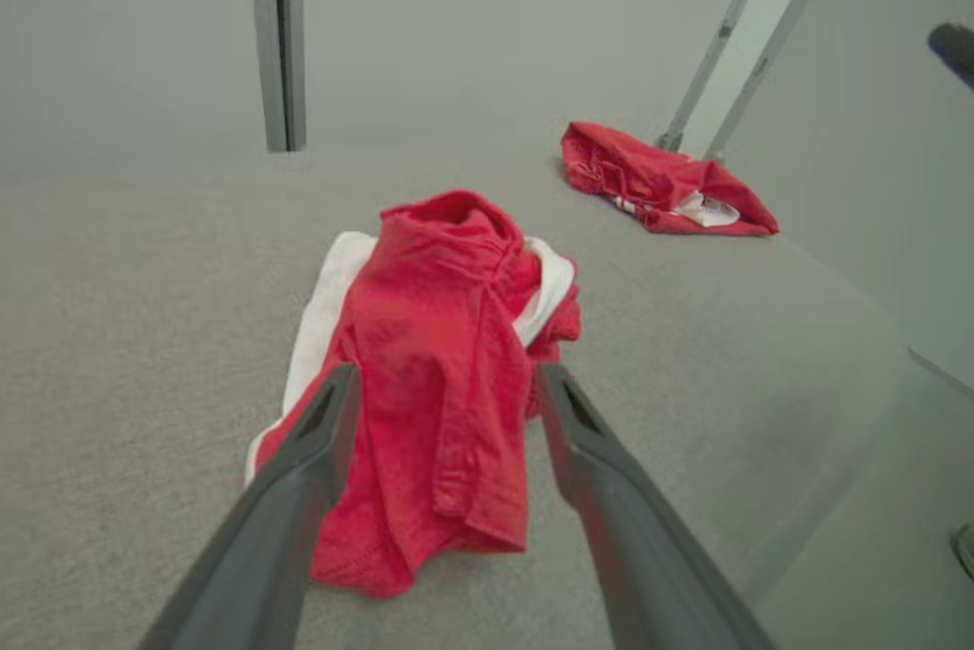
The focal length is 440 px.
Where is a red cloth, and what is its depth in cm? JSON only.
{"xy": [645, 174], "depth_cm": 41.9}
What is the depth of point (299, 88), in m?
0.654
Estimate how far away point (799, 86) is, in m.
0.930
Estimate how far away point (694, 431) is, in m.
0.268
